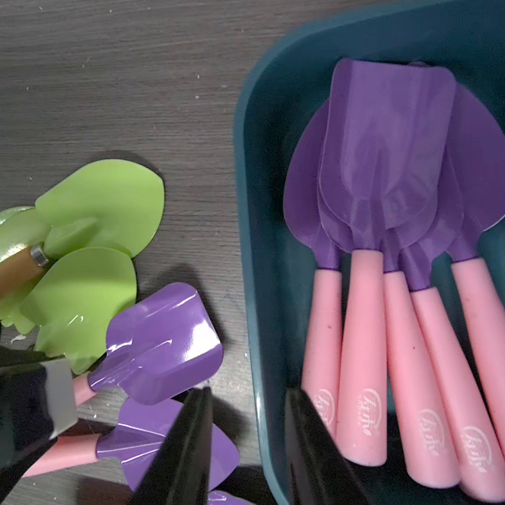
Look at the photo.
Question: A tool is carried from the purple shovel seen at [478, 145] straight over to the purple blade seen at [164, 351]. Does it head right or left in the picture?
Answer: left

Question: The purple blade sits toward which compass direction, east or west, if this photo was taken with the camera level and looking north?
Answer: west

